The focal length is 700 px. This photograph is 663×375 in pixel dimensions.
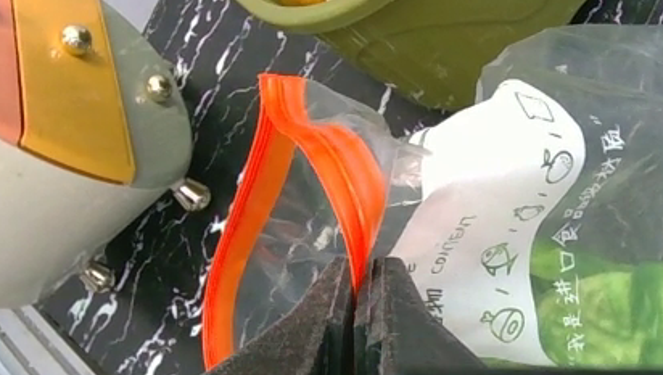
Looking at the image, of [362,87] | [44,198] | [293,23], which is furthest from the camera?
[362,87]

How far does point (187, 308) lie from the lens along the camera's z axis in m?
0.57

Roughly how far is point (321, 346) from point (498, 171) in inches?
3.04

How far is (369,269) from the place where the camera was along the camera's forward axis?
13.4cm

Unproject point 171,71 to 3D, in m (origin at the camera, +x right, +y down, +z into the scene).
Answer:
(-0.151, -0.111, 0.684)

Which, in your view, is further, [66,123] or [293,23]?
[66,123]

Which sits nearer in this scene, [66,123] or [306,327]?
[306,327]

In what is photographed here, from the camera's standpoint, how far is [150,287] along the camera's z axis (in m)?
0.60

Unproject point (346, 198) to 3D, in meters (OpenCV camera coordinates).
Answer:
(0.003, 0.002, 0.133)

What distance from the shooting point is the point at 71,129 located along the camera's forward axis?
47.7cm

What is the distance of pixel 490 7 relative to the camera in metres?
0.35

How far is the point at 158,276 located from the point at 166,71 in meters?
0.18

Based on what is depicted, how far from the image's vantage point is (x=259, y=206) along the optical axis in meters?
0.21

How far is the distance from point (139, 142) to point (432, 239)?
0.41 m

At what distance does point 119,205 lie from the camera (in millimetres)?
513

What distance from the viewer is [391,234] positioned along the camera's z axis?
145 mm

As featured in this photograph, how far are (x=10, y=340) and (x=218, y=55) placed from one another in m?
0.35

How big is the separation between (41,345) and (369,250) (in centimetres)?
62.6

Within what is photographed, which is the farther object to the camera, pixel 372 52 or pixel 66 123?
pixel 66 123

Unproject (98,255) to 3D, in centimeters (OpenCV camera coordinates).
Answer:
(-21.1, 6.2, 66.0)

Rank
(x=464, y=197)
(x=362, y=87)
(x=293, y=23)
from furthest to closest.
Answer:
(x=362, y=87) > (x=293, y=23) > (x=464, y=197)

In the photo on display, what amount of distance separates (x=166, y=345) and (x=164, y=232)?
9.8cm

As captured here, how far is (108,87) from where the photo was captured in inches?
20.98
